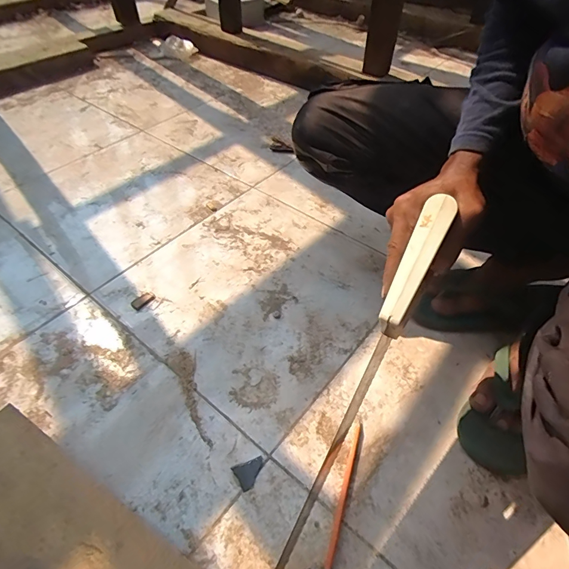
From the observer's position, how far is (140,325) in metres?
0.589

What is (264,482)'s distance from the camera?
443 mm

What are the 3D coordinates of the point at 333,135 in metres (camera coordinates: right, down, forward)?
(0.065, -0.199, 0.496)

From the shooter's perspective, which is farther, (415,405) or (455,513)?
(415,405)

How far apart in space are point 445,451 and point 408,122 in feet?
1.366

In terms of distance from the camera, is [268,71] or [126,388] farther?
[268,71]

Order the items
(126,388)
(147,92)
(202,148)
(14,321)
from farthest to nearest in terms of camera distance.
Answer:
(147,92)
(202,148)
(14,321)
(126,388)

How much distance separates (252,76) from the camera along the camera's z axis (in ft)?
4.006

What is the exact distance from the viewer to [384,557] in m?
0.394

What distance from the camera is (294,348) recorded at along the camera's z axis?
0.560 metres

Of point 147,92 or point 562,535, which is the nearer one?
point 562,535

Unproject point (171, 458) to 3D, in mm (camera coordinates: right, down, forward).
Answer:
(-139, 212, 463)

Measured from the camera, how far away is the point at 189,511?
0.424 m

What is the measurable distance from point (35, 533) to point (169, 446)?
0.148 metres

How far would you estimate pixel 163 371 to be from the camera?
53.7 cm

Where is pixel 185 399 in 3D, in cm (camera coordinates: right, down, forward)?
(-13.4, 15.5, 51.1)

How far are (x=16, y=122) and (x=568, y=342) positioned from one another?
4.457ft

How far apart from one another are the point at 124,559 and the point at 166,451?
128 mm

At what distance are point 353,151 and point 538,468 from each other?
402 mm

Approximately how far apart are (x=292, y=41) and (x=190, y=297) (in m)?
1.325

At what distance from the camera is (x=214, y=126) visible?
100.7 cm

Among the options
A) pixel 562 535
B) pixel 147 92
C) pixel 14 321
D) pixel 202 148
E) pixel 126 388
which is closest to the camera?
pixel 562 535

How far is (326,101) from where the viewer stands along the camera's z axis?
1.665 feet
